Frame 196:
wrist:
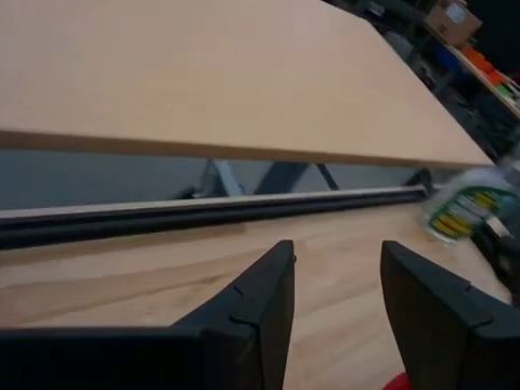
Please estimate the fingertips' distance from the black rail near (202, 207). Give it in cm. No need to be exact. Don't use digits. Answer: Thirty-two centimetres
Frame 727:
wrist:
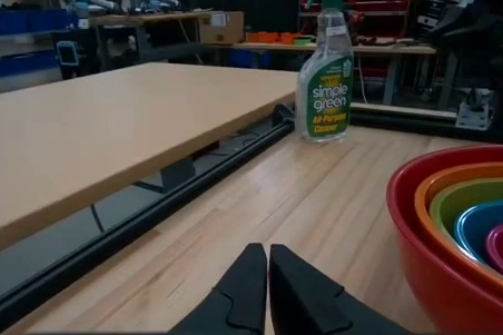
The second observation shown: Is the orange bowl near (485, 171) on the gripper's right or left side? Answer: Right
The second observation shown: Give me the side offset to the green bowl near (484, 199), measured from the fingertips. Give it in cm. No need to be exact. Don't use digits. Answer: Right twenty centimetres
